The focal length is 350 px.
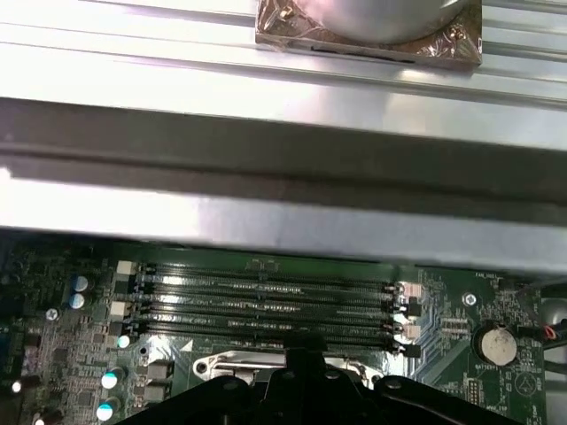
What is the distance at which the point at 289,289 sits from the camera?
0.641ft

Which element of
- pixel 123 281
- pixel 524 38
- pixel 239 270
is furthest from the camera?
pixel 524 38

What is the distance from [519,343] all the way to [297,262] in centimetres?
13.6

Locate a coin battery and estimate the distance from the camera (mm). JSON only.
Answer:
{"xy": [494, 343], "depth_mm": 192}

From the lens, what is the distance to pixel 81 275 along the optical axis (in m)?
0.19

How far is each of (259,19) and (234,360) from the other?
0.695 ft

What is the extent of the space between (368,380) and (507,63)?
23.8 cm

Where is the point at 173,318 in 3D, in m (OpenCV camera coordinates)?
(-0.059, 0.055, 0.190)

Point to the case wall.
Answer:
[267,142]

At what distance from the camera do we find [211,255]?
7.62 inches

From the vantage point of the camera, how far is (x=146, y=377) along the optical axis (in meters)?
0.19

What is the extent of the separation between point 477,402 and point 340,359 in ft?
0.26

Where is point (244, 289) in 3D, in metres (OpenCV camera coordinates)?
(-0.021, 0.040, 0.194)

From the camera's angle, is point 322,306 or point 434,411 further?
point 322,306

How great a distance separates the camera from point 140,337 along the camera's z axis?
18.9 centimetres

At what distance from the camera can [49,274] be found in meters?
0.19

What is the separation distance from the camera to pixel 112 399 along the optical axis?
181 mm

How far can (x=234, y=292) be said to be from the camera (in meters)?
0.19

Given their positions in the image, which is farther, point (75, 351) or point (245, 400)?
point (75, 351)
